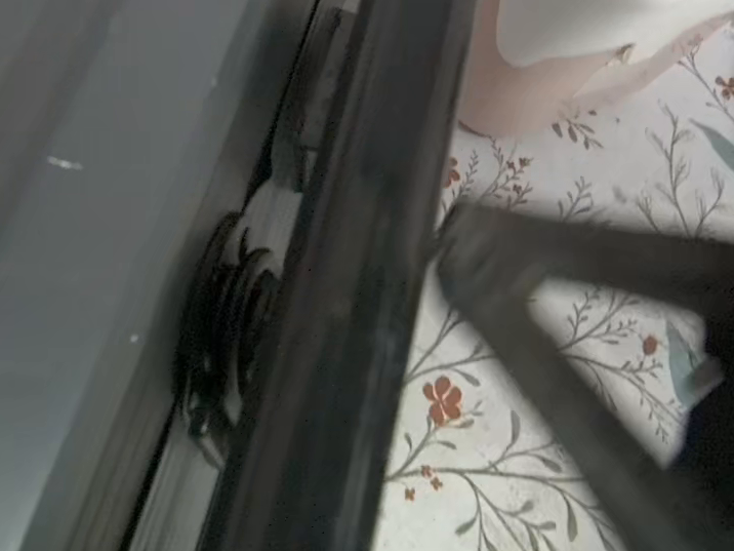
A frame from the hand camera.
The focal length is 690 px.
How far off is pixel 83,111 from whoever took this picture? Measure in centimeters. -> 6.6 cm
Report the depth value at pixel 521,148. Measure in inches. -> 11.6 in
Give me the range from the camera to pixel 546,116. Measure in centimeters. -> 28.5 cm
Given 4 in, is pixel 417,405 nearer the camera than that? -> No
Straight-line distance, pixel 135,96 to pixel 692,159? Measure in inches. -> 12.0 in
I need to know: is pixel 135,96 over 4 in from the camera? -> No
